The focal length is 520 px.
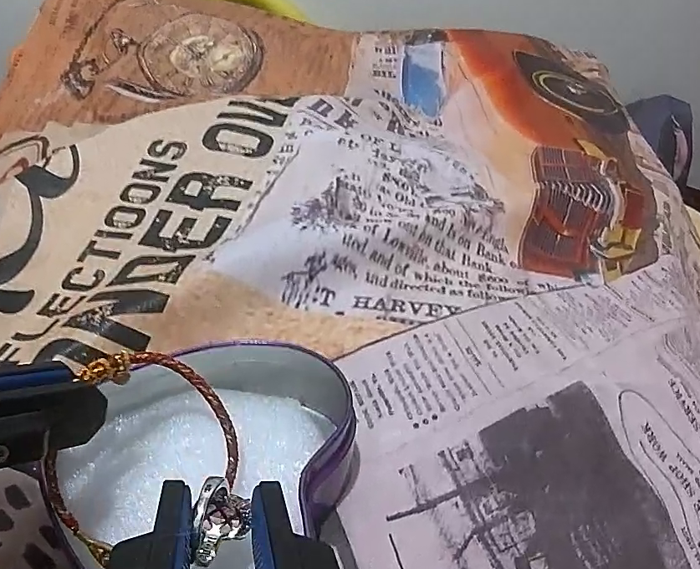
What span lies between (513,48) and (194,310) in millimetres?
570

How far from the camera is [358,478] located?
0.165 meters

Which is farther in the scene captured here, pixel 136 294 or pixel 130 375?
pixel 136 294

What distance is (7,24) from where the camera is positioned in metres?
1.145

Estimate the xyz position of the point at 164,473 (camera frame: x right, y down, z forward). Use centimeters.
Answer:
(-5.5, 5.7, 14.1)

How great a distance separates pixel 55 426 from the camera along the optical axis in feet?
0.362

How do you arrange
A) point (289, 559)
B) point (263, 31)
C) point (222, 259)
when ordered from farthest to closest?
point (263, 31)
point (222, 259)
point (289, 559)

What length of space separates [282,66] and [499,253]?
1.081 ft

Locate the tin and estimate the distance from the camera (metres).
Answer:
[342,405], 0.151 metres

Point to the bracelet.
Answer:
(222, 405)

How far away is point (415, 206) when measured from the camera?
0.277 meters

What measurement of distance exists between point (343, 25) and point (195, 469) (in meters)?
1.310

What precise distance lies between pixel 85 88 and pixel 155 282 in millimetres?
357

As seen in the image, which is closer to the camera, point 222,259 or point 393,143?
point 222,259

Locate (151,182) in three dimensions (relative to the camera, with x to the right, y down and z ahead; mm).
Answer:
(-107, -59, 269)

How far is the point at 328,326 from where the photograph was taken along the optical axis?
0.215 metres

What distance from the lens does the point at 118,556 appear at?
0.250ft

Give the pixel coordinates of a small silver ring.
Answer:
[217, 530]

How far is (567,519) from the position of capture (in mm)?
151

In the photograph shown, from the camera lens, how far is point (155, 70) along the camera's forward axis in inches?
18.18
